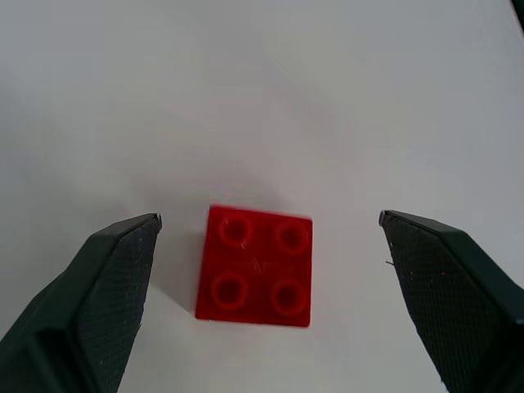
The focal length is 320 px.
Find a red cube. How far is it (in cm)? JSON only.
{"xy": [256, 264], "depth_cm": 9.5}
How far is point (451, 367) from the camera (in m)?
0.069
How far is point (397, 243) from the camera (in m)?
0.093
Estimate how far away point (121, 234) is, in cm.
7.7
